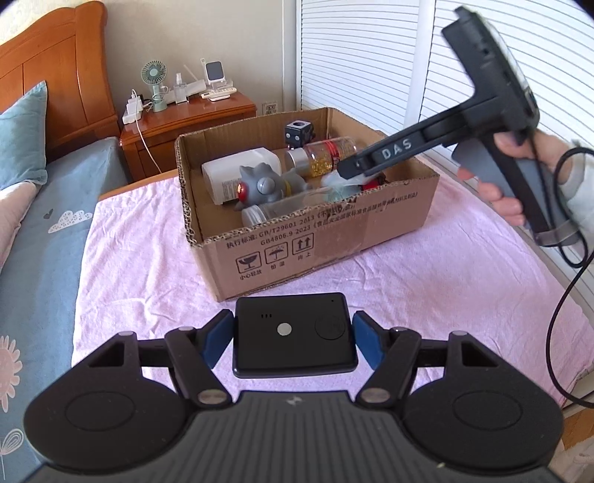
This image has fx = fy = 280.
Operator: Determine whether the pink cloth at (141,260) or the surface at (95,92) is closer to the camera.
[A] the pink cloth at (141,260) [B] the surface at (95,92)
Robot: [A]
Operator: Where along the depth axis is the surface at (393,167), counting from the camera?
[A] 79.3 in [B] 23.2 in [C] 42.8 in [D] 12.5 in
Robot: [D]
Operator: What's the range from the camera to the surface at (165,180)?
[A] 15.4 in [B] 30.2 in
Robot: [A]
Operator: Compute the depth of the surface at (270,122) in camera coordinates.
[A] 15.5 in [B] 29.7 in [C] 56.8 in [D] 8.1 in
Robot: [A]
